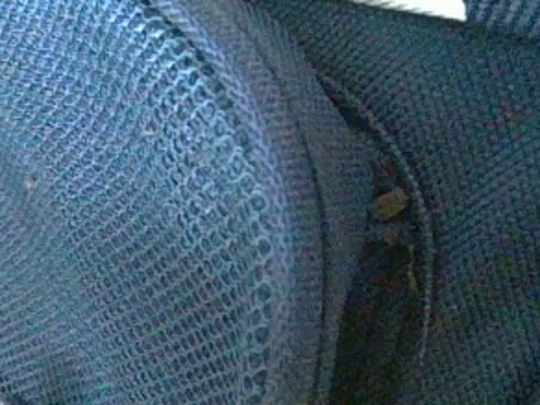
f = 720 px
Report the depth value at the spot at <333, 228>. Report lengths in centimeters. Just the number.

7.9

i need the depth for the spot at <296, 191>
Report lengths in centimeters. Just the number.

7.7

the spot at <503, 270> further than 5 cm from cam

Yes

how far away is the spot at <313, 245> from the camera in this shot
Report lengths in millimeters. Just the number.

77

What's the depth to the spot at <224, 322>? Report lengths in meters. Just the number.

0.083

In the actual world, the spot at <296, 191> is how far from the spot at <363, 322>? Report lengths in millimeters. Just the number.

27

